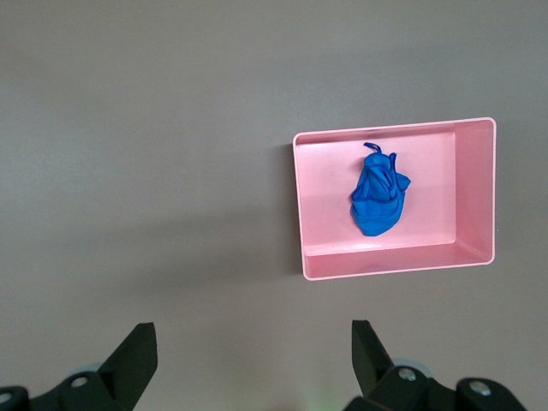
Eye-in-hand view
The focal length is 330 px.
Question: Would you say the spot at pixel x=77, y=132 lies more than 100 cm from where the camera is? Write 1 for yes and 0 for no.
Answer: 0

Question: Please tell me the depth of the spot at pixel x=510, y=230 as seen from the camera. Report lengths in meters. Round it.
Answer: 0.65

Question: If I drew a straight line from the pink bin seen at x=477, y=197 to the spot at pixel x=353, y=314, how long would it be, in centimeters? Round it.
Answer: 32

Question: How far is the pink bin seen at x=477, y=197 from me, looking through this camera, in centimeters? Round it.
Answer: 58

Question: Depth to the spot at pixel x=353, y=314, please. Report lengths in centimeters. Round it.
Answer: 67

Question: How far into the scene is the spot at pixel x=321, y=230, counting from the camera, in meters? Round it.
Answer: 0.64

